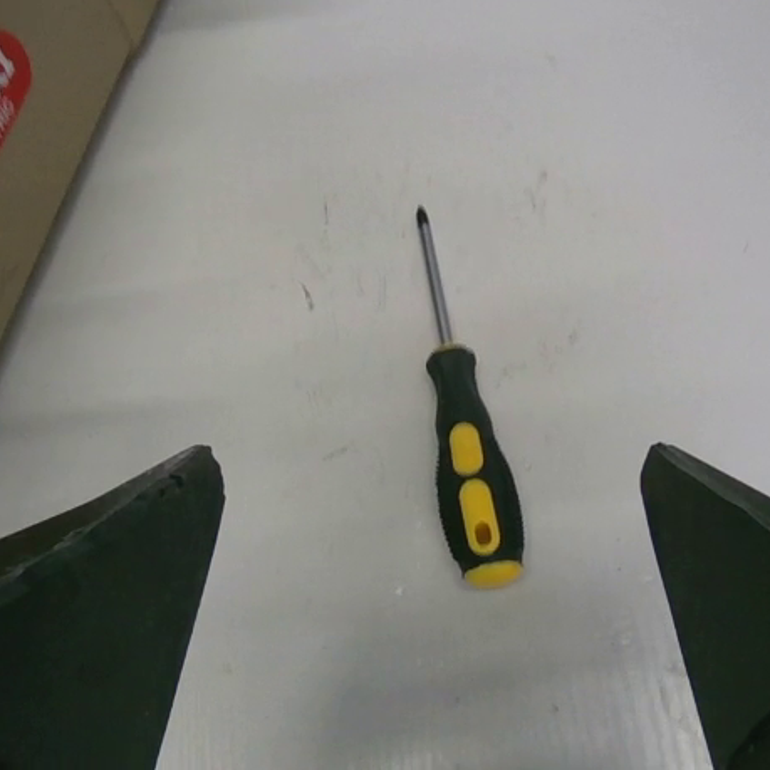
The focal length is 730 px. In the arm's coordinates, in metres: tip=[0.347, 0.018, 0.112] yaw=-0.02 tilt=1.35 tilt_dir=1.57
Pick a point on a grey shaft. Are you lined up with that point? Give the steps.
Grey shaft: pixel (426, 240)
Where the gripper would land, going straight down: (465, 548)
Gap right in the picture ≈ -0.015 m
Gap up in the picture ≈ 0.130 m
Picture right, in the arm's axes = (cos(yaw), sin(yaw)) = (cos(-0.02), sin(-0.02)) = (1.000, -0.020)
Picture up, in the arm's axes = (-sin(yaw), cos(yaw)) = (0.020, 1.000)
Move = gap right * picture right + gap up * picture up = -0.015 * (1.000, -0.020) + 0.130 * (0.020, 1.000) = (-0.012, 0.130) m
Target = tip + move = (0.347, 0.018) + (-0.012, 0.130) = (0.335, 0.148) m
Distance to move = sqrt((-0.012)^2 + 0.130^2) = 0.131 m
Lined up (within 0.02 m)? 0.131 >= 0.02, so no
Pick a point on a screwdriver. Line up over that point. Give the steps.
Screwdriver: pixel (482, 519)
Where the gripper would land, going straight down: (465, 548)
Gap right in the picture ≈ 0.006 m
Gap up in the picture ≈ 0.008 m
Picture right, in the arm's axes = (cos(yaw), sin(yaw)) = (cos(-0.02), sin(-0.02)) = (1.000, -0.020)
Picture up, in the arm's axes = (-sin(yaw), cos(yaw)) = (0.020, 1.000)
Move = gap right * picture right + gap up * picture up = 0.006 * (1.000, -0.020) + 0.008 * (0.020, 1.000) = (0.006, 0.008) m
Target = tip + move = (0.347, 0.018) + (0.006, 0.008) = (0.353, 0.026) m
Distance to move = sqrt(0.006^2 + 0.008^2) = 0.010 m
Already lined up (within 0.02 m)? 0.010 < 0.02, so yes
